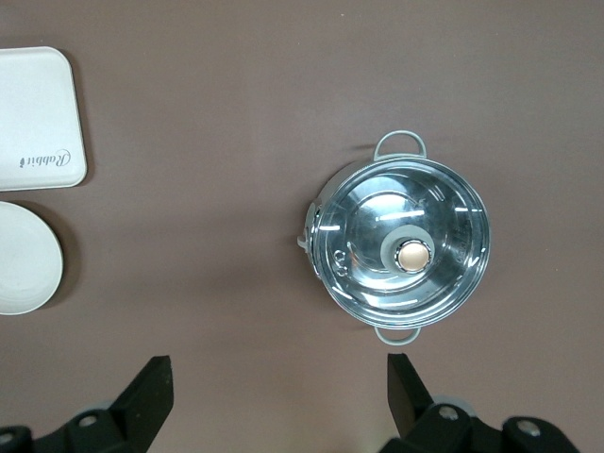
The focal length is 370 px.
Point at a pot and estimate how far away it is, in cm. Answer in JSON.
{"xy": [401, 247], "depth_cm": 45.0}
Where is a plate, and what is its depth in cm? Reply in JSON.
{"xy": [24, 260], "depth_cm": 63.0}
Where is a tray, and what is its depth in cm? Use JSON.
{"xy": [38, 117], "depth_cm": 59.3}
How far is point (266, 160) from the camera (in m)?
0.608
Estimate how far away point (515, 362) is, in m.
0.668
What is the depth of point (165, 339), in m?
0.661
